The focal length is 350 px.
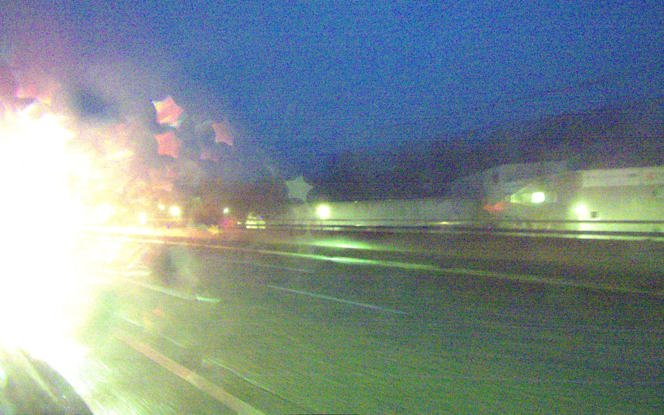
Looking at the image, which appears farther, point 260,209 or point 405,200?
point 405,200

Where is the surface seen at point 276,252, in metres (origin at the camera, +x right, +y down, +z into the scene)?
(-1.70, 1.54, 11.70)

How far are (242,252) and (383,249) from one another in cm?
586

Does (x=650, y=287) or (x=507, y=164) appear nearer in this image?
(x=650, y=287)

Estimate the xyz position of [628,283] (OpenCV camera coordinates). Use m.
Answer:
(5.17, 1.28, 5.91)

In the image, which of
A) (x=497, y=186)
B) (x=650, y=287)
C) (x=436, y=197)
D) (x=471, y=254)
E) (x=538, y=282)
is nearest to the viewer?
(x=650, y=287)

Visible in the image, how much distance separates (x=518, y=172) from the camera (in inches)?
2290

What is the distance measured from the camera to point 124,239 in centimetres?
2019

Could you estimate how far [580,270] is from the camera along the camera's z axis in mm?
6377

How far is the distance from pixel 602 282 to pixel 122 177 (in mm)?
34684

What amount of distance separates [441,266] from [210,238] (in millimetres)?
10116

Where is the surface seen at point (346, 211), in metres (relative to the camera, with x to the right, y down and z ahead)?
(4.30, 1.11, 74.59)

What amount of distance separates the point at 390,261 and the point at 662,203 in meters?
39.5

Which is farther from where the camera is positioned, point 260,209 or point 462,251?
point 260,209

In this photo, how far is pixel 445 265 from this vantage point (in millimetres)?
8081

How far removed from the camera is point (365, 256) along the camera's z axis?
9.50m

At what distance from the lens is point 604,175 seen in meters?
34.2

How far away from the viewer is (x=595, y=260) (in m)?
6.30

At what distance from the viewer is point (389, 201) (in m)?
72.9

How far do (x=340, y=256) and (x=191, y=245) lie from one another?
27.3 ft

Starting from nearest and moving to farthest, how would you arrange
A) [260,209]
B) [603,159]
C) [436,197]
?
[603,159]
[260,209]
[436,197]

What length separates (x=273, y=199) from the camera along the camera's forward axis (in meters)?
56.8

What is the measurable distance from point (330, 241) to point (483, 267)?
4401mm
